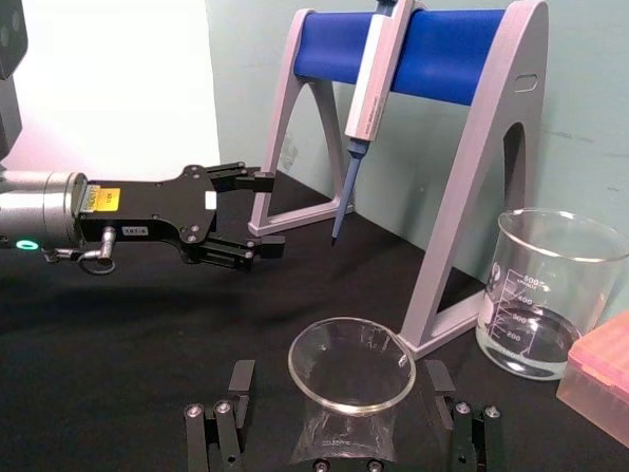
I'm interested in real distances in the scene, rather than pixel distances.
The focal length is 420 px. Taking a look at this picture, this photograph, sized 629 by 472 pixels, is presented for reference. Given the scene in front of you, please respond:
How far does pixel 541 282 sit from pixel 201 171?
0.28 m

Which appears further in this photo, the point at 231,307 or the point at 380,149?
the point at 380,149

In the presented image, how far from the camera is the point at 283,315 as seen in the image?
0.41 metres

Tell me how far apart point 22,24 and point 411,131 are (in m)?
0.40

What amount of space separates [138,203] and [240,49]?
63.5 cm

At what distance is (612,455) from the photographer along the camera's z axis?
0.896 ft

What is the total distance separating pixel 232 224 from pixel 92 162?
21.38 inches

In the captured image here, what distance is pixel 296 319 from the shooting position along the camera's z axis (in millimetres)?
399

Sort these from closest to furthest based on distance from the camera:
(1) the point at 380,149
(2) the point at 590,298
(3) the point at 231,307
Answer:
(2) the point at 590,298
(3) the point at 231,307
(1) the point at 380,149

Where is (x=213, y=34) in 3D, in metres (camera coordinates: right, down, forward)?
(-0.225, -0.451, 0.932)

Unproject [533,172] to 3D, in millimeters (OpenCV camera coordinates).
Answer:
(189, -55, 354)

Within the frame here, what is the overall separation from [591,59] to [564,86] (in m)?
0.03

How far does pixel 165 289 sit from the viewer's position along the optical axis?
1.438ft

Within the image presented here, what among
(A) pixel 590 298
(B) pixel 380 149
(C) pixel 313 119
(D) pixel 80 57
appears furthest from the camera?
(D) pixel 80 57

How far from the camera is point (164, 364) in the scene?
342 millimetres

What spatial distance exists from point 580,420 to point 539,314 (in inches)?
3.23

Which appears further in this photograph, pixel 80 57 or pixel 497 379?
pixel 80 57

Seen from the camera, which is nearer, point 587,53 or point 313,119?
point 587,53

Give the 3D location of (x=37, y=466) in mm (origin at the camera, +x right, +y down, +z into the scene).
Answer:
(-174, 145, 260)

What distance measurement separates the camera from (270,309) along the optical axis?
41.2 cm

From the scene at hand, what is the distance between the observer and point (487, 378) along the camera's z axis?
0.34 metres

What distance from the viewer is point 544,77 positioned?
11.99 inches

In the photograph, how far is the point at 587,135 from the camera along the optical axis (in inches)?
13.55
